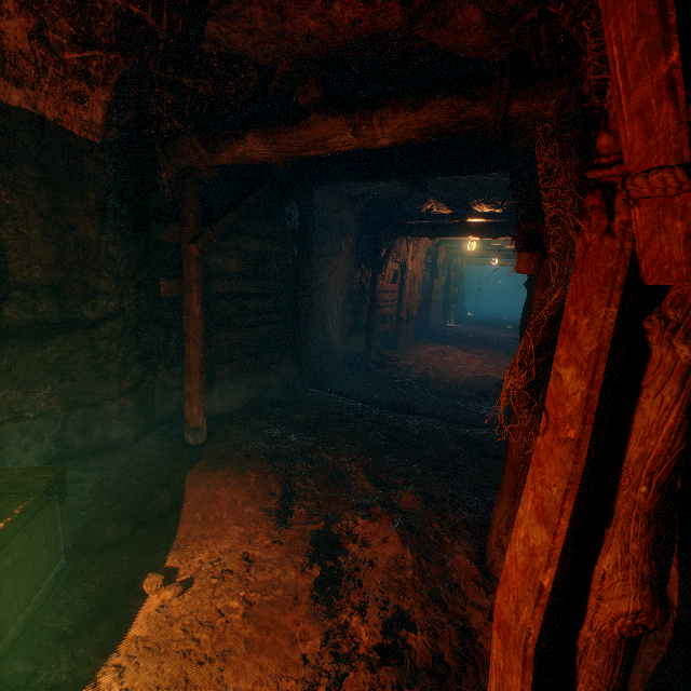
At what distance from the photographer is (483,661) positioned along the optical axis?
8.02 ft

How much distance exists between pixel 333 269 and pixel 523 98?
6.38 metres

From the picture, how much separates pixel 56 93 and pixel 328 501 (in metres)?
4.75

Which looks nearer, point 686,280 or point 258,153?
point 686,280

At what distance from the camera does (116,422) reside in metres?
4.76

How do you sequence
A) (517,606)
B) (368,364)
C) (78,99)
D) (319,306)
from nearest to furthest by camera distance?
(517,606)
(78,99)
(319,306)
(368,364)

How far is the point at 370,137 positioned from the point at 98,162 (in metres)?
2.71

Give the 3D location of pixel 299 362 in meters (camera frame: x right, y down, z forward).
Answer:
(-0.94, 0.34, 7.09)

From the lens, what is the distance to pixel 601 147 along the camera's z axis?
118cm

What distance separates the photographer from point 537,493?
1.40 m

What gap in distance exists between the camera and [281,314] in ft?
21.9

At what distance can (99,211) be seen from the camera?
3.66 meters

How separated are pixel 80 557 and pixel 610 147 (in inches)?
180

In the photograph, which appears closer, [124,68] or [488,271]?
[124,68]

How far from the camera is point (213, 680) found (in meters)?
2.22

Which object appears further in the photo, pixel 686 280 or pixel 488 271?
pixel 488 271

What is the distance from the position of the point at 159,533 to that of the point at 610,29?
4.49 m

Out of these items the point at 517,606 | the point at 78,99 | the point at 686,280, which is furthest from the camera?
the point at 78,99

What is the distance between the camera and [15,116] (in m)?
3.05

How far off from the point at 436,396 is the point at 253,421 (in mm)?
4149

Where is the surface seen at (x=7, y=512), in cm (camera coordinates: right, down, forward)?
(-213, 105, 217)

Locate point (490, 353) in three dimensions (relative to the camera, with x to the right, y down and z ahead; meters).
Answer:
(5.44, 0.30, 12.94)

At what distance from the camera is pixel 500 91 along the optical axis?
230 centimetres
